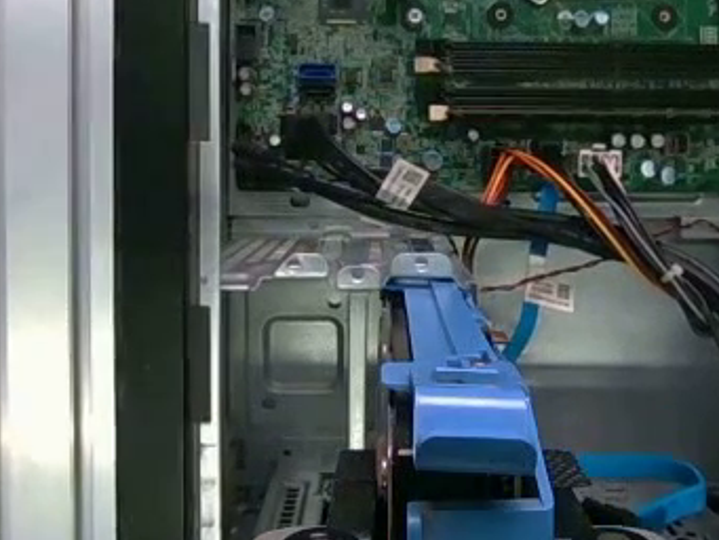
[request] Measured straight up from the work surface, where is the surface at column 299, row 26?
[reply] 2.0 centimeters
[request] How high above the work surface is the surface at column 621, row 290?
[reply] 0.0 centimeters
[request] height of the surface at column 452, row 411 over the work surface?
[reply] 27.9 centimeters
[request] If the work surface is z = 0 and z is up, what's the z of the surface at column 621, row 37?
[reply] 2.0 centimeters
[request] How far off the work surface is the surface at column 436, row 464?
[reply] 28.4 centimeters
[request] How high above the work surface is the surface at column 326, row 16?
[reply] 2.1 centimeters
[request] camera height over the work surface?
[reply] 40.1 centimeters
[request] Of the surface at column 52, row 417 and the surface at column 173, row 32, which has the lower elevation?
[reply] The surface at column 52, row 417
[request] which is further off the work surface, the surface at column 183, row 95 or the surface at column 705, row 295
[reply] The surface at column 183, row 95
